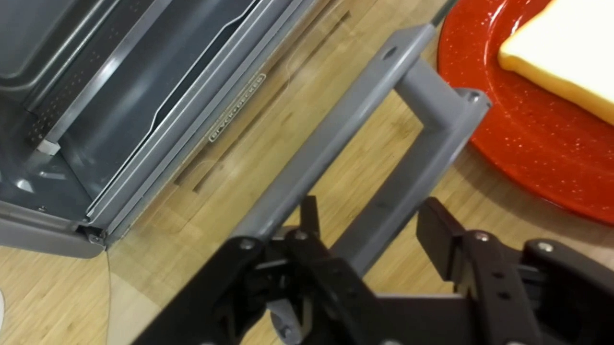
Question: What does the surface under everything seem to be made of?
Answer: Wood or a wood-look material

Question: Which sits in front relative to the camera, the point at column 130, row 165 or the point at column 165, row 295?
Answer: the point at column 130, row 165

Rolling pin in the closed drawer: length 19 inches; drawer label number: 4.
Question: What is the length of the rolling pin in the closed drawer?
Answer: 19 inches

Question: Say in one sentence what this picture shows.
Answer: A black gripper is at the grey handle of an open toaster oven door, with a red plate holding a pale, bread-like slice nearby.

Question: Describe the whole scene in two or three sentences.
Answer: A small oven with a dark metal interior sits at the left with its clear door open and a grey handle sticking out. Black gripper fingers are around the handle at the bottom of the view. At the upper right, a speckled red plate holds a pale slice that looks like bread, all on a light wood-look surface.

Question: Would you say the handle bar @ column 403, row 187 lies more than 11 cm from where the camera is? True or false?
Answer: true

